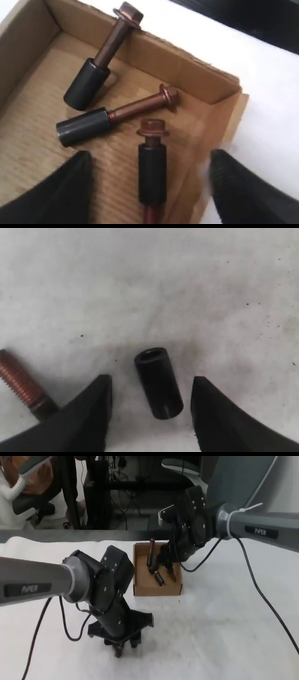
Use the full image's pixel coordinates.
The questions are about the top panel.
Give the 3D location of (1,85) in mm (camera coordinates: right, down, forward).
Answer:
(-101, -19, 170)

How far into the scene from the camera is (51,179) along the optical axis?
90mm

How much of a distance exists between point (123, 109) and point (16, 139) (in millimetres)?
78

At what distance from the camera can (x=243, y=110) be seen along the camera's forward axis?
149 mm

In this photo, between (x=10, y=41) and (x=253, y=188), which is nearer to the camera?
(x=253, y=188)

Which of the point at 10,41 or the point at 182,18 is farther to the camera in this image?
the point at 182,18

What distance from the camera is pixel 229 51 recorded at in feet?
0.671

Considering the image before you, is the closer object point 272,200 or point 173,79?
point 272,200

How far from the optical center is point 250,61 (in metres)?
0.203

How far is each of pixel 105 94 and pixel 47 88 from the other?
0.143 feet

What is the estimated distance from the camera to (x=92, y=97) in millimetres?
167

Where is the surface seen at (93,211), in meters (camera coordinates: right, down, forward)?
(-0.037, 0.066, 0.167)

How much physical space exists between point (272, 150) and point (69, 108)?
15.4 cm

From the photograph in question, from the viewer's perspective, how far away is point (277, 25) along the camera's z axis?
0.706ft

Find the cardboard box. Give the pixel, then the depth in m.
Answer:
(190, 73), 0.163 m

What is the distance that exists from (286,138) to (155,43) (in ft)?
0.404

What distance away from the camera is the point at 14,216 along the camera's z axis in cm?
6.7

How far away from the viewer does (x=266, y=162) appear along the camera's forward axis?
0.184m
